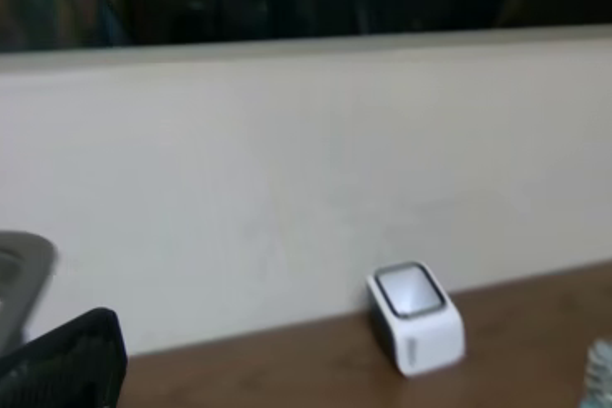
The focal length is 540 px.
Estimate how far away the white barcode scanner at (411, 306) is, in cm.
65.0
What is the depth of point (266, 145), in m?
0.671
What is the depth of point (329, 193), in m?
0.711
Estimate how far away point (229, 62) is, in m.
0.637
